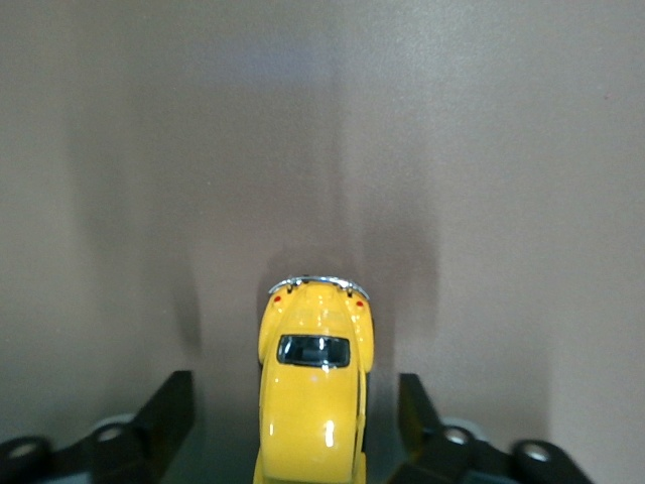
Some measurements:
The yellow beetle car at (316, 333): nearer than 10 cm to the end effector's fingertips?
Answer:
yes
